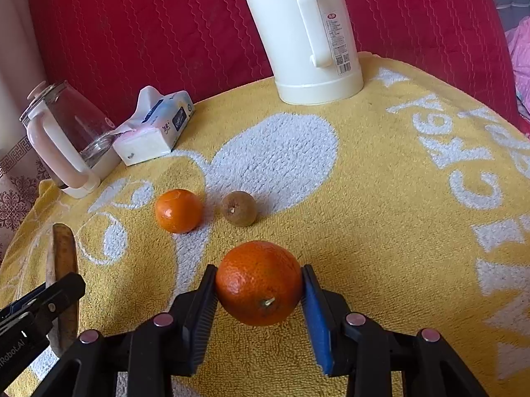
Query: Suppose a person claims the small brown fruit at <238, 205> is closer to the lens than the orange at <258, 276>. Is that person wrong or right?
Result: wrong
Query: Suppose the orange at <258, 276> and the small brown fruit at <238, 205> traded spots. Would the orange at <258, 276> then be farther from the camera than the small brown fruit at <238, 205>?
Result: yes
